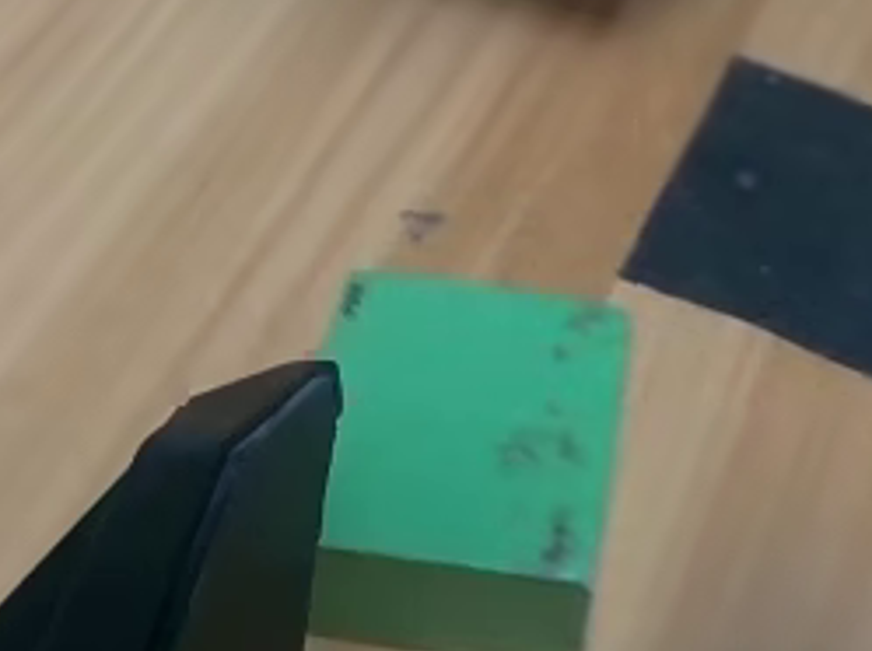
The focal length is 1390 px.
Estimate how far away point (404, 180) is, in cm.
24.0
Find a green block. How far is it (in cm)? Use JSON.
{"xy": [471, 481], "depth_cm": 17.0}
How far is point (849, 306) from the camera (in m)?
0.232
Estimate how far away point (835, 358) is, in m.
0.227
